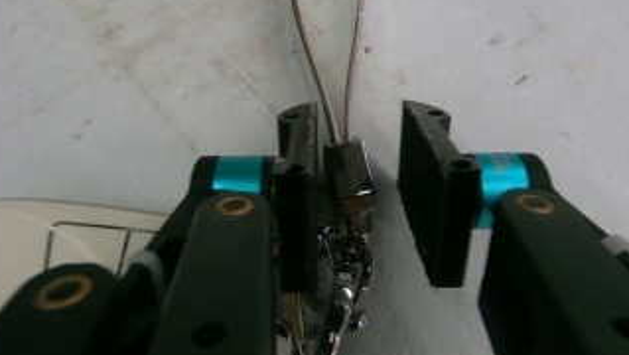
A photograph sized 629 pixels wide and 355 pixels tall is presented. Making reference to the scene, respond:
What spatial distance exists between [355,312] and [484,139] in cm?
5.6

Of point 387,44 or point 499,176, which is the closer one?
point 499,176

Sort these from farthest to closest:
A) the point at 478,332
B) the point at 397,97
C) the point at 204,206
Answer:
the point at 397,97, the point at 478,332, the point at 204,206

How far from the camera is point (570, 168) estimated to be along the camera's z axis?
109 mm

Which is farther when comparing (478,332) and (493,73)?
(493,73)

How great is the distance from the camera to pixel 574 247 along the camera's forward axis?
0.203ft

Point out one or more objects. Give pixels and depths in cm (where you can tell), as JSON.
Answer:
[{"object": "car key fob", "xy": [16, 273]}, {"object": "metal clasp", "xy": [349, 182], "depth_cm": 8.9}]

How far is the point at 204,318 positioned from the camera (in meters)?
0.050

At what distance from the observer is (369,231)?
92mm

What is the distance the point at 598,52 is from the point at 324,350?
0.113 metres

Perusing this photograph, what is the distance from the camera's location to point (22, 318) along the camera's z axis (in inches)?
2.04

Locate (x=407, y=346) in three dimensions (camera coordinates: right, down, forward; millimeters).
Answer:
(20, 37, 95)

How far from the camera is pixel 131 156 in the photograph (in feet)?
0.369

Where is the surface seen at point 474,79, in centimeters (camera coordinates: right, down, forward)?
(4.5, -2.8, 11.9)

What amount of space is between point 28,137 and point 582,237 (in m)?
0.129

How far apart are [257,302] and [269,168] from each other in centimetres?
3.4

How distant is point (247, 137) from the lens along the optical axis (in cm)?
11.4

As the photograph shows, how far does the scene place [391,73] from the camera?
12.0cm
